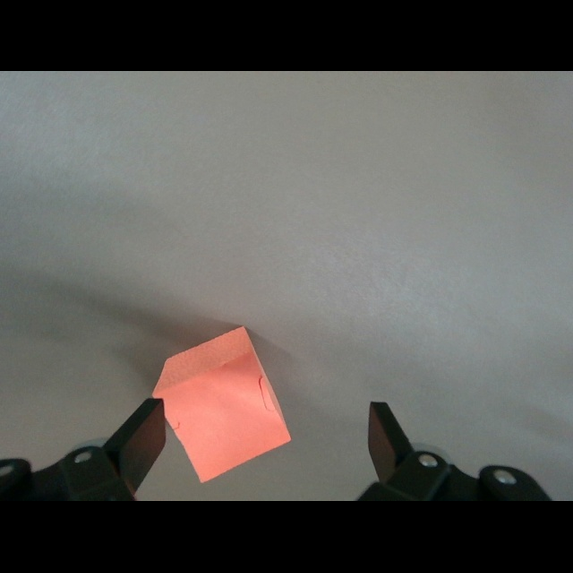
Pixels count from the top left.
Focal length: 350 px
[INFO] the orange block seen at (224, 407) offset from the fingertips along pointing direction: 2.8 cm
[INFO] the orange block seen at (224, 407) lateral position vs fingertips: left 2.6 cm
